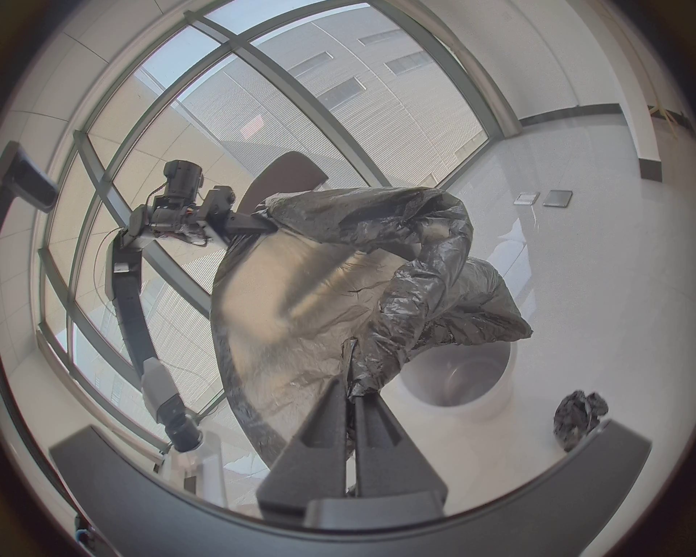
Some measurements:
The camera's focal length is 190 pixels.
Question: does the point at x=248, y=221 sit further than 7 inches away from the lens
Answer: Yep.

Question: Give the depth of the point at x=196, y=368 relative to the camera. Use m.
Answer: 1.226 meters.

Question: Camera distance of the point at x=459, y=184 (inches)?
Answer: 48.9 inches.

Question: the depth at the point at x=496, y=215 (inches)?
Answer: 29.1 inches.

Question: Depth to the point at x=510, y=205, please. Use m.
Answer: 0.700 meters.

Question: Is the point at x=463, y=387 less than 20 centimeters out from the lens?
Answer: Nope.

